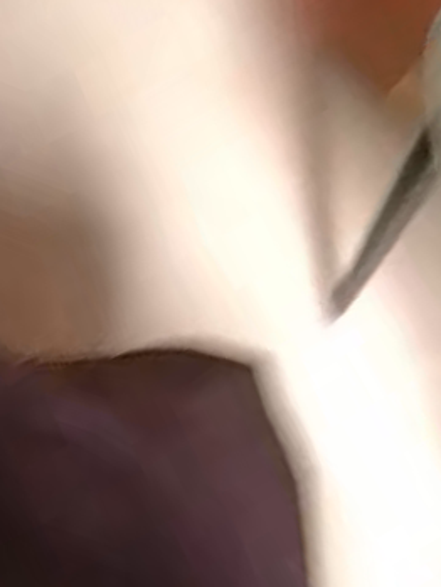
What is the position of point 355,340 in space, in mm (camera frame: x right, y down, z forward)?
(122, 42, 984)

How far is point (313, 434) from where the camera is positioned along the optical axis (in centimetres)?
98.6

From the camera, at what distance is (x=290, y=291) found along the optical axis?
0.996 meters

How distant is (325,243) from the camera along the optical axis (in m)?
1.025

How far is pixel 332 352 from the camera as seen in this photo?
0.989m

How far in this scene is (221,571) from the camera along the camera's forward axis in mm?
413

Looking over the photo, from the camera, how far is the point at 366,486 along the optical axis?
0.969 metres

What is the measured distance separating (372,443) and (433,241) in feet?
0.618

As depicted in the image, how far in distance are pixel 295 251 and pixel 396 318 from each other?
116 millimetres

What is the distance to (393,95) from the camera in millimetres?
1079

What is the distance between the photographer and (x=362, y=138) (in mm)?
1081

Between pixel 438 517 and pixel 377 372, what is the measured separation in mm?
133

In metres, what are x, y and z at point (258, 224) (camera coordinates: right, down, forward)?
(0.036, -0.067, 1.024)

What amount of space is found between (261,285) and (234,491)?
20.21 inches

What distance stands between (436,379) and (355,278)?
14.0 centimetres

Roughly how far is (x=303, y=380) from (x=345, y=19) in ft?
1.335

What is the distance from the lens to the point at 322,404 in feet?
3.236

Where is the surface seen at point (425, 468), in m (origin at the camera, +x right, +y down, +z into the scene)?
(0.176, 0.151, 0.951)
